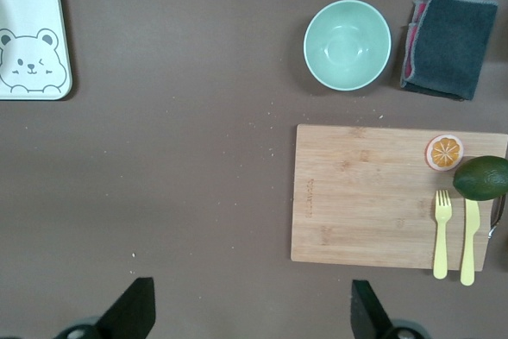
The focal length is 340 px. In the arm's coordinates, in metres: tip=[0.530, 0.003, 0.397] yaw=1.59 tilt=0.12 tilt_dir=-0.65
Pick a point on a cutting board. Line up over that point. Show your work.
Cutting board: pixel (392, 195)
Going straight down, the gripper lands at: (286, 152)
Gap right in the image ≈ 0.173 m
Gap up in the image ≈ -0.068 m
Image right, in the arm's axes = (cos(yaw), sin(yaw)) = (cos(1.59), sin(1.59)) = (-0.019, 1.000)
Image up, in the arm's axes = (-sin(yaw), cos(yaw)) = (-1.000, -0.019)
Move = gap right · image right + gap up · image up = 0.173 · (-0.019, 1.000) + (-0.068) · (-1.000, -0.019) = (0.065, 0.174) m
Target = tip + move = (0.530, 0.003) + (0.065, 0.174) = (0.595, 0.177) m
Length of the move = √(0.065² + 0.174²) = 0.186 m
Lined up before the move (within 0.02 m)? 0.186 ≥ 0.02, so no
